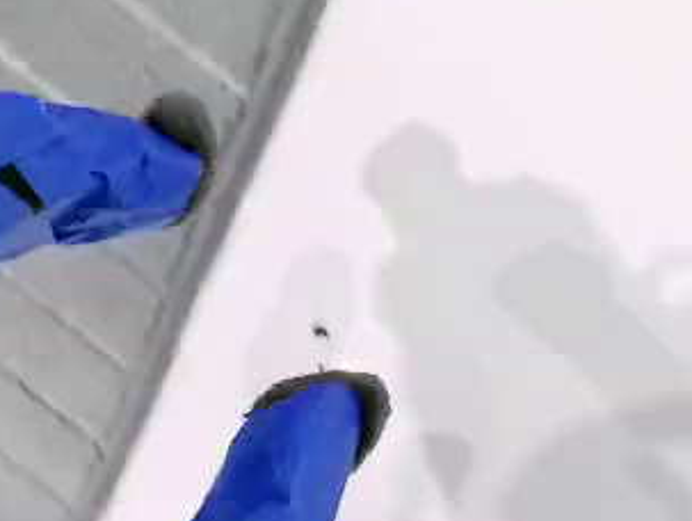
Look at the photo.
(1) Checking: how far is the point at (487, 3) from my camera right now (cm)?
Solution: Maybe 16.9 cm.
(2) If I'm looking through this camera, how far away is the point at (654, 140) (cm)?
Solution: 16.3 cm or so.
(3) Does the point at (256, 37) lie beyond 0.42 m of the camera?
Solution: No
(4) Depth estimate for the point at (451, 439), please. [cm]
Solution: Estimated at 20.4 cm.
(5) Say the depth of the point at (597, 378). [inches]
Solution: Roughly 7.2 in from the viewpoint.
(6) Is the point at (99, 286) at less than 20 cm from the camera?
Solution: No
